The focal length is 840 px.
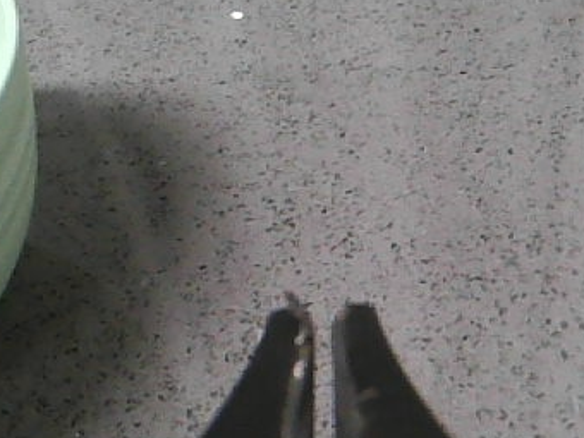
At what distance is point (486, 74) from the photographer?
335 mm

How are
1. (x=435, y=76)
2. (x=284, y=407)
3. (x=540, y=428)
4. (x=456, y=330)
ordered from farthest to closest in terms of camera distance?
(x=435, y=76) → (x=456, y=330) → (x=540, y=428) → (x=284, y=407)

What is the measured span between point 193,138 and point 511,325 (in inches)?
5.72

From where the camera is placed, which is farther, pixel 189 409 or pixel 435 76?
pixel 435 76

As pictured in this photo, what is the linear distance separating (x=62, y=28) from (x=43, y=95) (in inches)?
2.05

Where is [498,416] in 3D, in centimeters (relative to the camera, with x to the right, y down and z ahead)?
(5.6, 5.3, 23.4)

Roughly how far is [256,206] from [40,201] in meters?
0.083

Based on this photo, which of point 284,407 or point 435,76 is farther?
point 435,76

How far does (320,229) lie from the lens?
290 millimetres

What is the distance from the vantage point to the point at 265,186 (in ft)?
1.010

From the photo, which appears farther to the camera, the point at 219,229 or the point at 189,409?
the point at 219,229

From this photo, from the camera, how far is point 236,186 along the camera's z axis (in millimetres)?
310

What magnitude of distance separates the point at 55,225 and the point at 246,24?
134 millimetres

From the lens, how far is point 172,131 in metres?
0.336

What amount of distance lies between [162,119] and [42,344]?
109 millimetres

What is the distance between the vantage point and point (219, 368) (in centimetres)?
25.7

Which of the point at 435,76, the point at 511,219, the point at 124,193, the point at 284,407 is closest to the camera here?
the point at 284,407

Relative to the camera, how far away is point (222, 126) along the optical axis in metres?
0.335

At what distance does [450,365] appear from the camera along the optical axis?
0.247m

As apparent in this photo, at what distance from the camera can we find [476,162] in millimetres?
301

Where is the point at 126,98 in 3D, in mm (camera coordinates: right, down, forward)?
(-70, -51, 356)

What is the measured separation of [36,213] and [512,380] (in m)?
0.178

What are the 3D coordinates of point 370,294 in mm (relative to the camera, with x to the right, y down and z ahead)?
(25, 24, 268)
